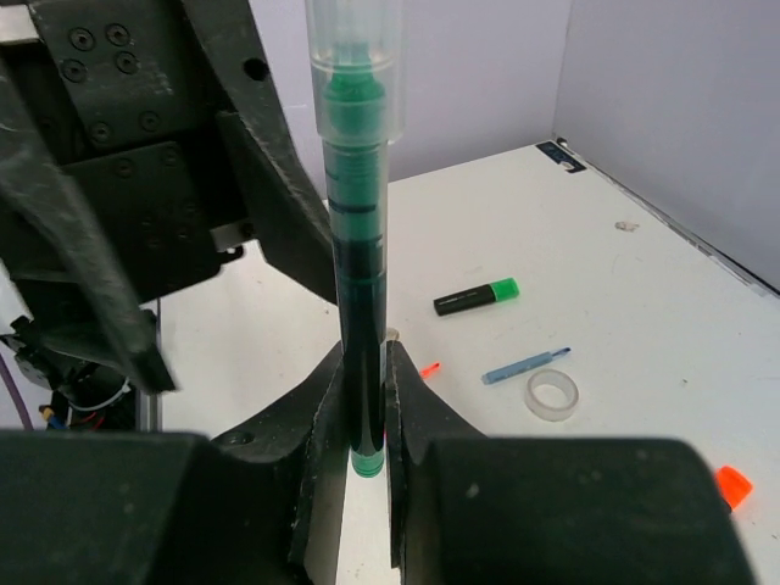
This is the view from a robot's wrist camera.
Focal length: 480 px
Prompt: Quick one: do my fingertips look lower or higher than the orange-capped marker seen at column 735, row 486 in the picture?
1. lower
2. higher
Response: 2.

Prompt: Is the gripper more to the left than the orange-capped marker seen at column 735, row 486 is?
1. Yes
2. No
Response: 1.

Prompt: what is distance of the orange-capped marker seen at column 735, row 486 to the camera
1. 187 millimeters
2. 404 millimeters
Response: 2.

